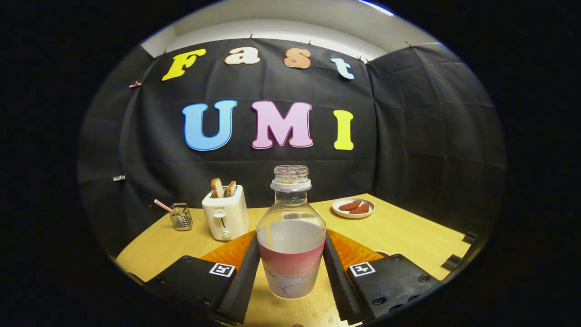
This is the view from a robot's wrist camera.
| lens-to-toaster at (225, 212) distance (centimeters) | 36.5 |
| range to the pink label at (291, 240) (centimeters) | 10.0 |
| the plate at (342, 214) distance from lens (centimeters) | 54.9 |
| farther one between the surface at (281, 78) and the wooden tabletop at (404, 231) | surface at (281, 78) |
